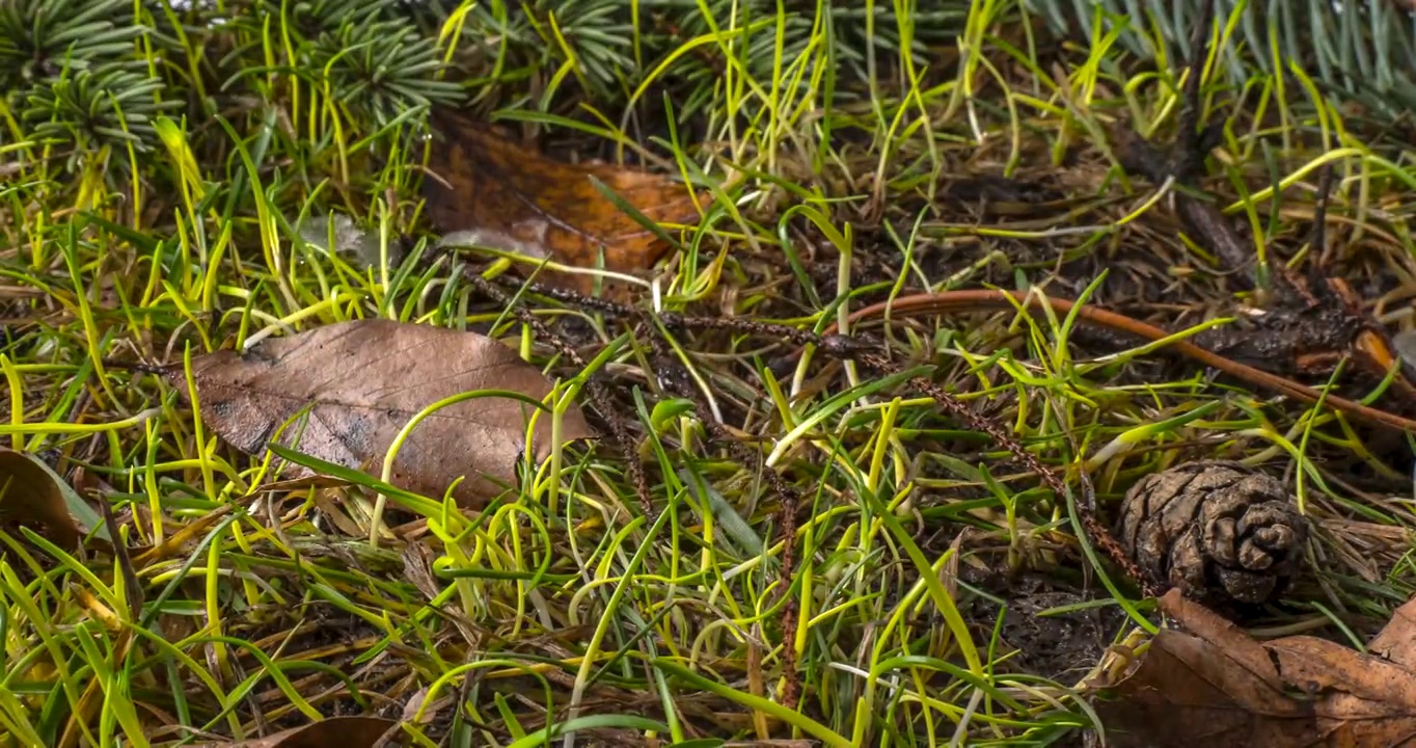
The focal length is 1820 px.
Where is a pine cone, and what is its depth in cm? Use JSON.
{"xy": [1214, 532], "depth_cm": 27.4}
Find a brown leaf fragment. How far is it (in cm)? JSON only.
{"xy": [381, 404], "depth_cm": 29.7}
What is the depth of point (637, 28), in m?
0.363
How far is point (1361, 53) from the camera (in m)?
0.359
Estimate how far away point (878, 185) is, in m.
0.344
